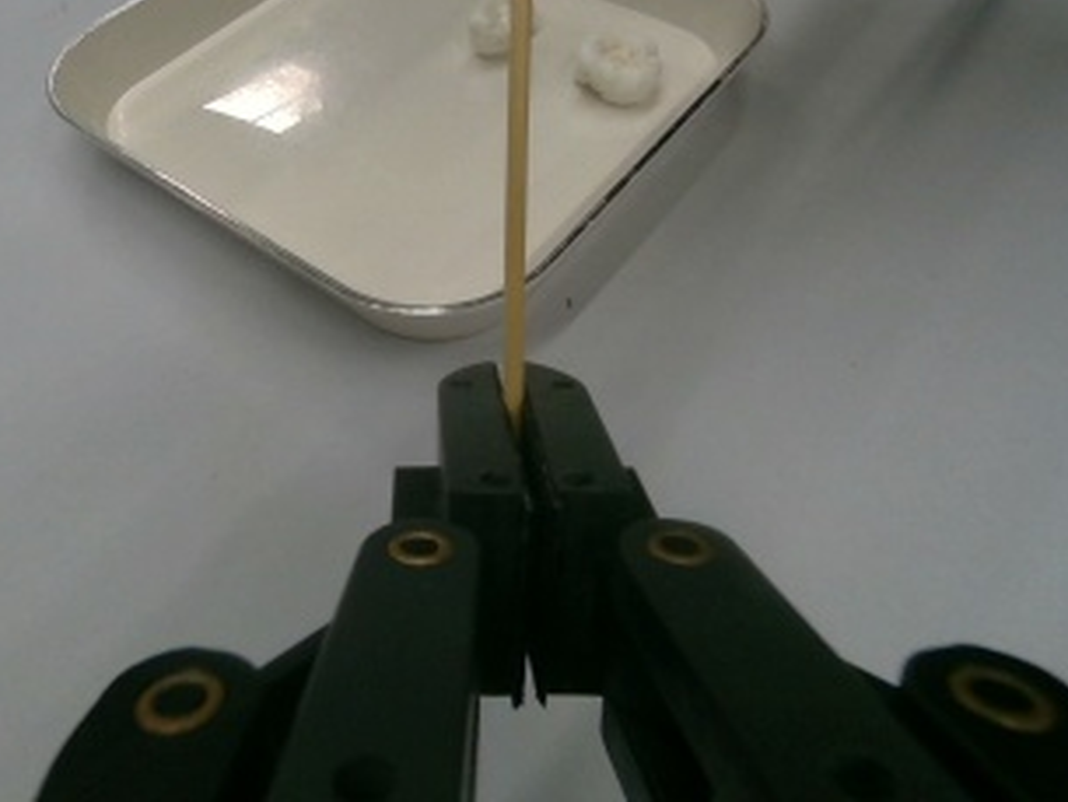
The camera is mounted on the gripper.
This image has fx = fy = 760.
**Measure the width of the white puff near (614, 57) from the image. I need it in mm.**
22 mm or so.

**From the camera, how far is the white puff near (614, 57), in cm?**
Looks like 20 cm.

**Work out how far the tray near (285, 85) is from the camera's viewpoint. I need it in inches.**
Depth: 8 in.

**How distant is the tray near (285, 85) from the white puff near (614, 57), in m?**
They're about 0.09 m apart.

